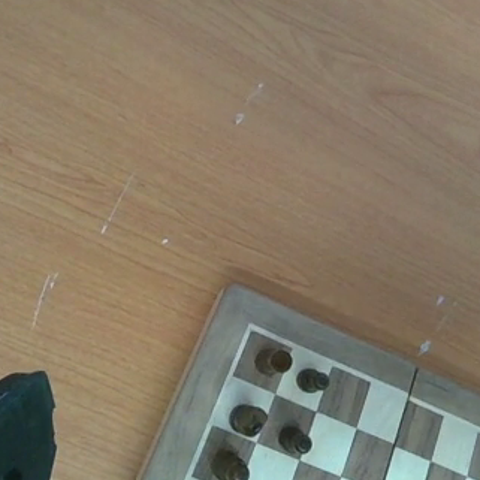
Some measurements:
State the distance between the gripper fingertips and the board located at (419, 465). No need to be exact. The separation between the fingertips and the board located at (419, 465) measures 33 centimetres.
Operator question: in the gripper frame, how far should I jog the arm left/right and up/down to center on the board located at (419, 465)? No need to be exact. The in-plane displacement from the gripper axis to the board located at (419, 465) amounts to 8 centimetres right and 25 centimetres down.
